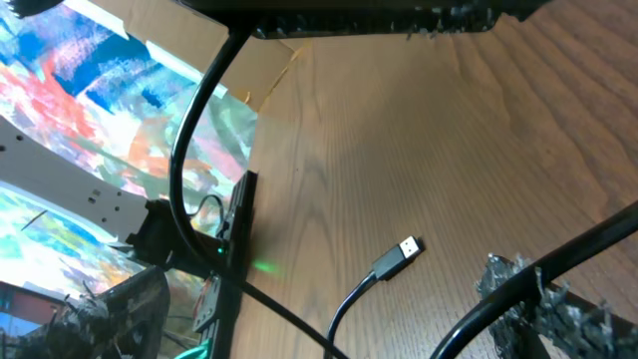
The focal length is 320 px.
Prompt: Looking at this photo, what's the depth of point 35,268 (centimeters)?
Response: about 125.9cm

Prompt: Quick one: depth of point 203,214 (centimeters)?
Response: about 127.3cm

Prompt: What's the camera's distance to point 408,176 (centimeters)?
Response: about 27.4cm

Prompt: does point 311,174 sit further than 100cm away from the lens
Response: no

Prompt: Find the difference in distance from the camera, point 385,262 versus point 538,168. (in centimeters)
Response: about 5.9cm

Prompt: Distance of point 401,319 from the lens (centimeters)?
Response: about 21.3cm

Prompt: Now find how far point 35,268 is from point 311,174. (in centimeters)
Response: about 141.7cm

